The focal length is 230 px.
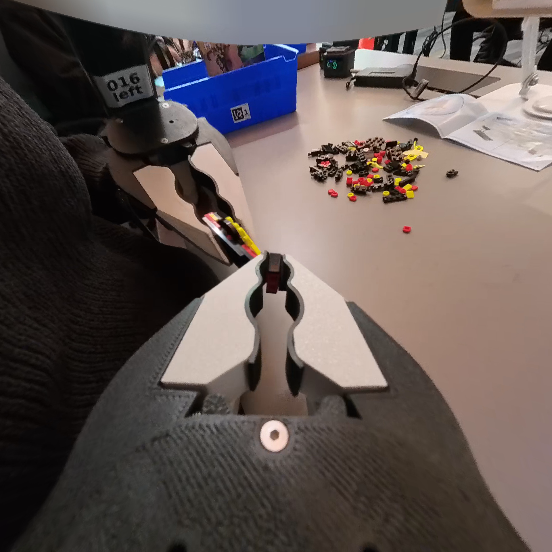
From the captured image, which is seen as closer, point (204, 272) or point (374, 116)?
point (204, 272)

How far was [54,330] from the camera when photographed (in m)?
0.137

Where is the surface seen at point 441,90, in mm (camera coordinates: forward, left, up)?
(491, -351, 393)

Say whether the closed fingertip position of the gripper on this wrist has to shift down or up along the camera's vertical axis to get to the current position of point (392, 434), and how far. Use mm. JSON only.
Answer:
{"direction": "down", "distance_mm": 49}

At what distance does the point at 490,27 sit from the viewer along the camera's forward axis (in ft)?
4.156

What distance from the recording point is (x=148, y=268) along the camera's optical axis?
0.780 ft

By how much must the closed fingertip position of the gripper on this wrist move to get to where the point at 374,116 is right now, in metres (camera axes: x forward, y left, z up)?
(0.314, -0.198, 0.307)

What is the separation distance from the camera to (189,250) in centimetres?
31.0

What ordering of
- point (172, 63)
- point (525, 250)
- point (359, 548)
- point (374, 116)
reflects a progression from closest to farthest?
1. point (359, 548)
2. point (525, 250)
3. point (374, 116)
4. point (172, 63)

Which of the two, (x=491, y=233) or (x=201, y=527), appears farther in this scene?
(x=491, y=233)

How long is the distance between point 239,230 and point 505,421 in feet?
0.721

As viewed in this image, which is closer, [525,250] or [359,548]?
[359,548]

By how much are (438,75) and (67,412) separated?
834 mm

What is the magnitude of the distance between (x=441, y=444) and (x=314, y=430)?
2.9 centimetres

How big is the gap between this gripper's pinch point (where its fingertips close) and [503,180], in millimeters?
336

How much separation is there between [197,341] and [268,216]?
0.274m

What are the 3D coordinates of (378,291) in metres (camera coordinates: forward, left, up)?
(0.228, -0.101, -0.015)

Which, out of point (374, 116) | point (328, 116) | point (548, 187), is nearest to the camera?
point (548, 187)

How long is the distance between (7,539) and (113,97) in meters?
0.258

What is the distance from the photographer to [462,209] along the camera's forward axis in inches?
10.81

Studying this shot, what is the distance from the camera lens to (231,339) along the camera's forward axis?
3.04 inches

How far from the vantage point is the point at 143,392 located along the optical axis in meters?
0.062

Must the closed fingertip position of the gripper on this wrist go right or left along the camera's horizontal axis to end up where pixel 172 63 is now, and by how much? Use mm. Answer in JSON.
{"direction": "left", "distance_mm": 364}

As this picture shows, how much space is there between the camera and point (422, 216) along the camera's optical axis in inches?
10.98

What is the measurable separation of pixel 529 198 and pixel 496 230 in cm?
7.2

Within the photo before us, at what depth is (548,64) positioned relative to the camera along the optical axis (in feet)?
4.418

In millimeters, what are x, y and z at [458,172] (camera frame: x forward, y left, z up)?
(317, -250, 142)
